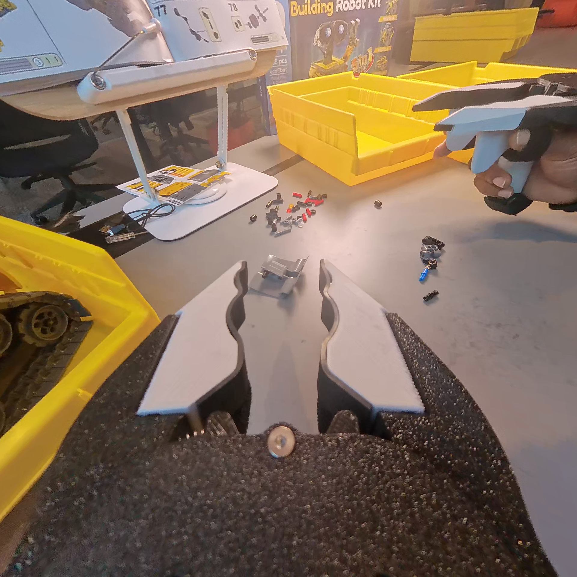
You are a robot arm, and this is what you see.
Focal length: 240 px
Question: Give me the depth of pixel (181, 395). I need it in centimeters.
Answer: 6.5cm from the camera.

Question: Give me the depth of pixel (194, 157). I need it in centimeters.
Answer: 215.1cm from the camera.

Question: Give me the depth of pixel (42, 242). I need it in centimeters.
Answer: 17.8cm from the camera.

